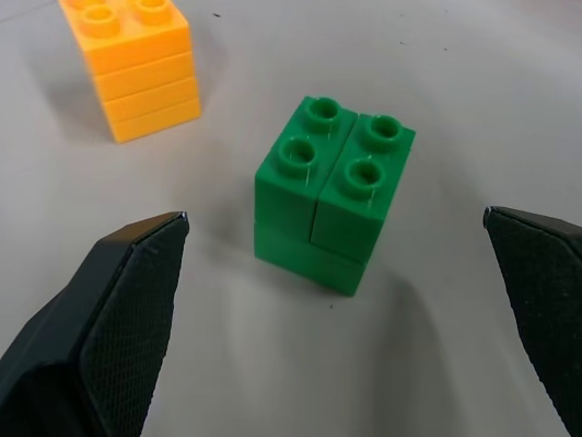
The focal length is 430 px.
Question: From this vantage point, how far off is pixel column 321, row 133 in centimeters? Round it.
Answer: Approx. 11cm

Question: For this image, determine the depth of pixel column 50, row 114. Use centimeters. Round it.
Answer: Approx. 16cm

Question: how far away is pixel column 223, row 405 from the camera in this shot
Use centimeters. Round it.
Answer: Approx. 10cm

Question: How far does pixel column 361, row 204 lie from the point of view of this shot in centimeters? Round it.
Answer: Approx. 10cm

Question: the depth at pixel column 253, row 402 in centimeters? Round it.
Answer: Approx. 11cm

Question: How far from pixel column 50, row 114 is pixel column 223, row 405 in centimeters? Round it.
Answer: Approx. 13cm

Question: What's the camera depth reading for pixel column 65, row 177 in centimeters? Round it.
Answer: Approx. 15cm

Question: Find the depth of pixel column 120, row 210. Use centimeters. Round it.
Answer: Approx. 14cm

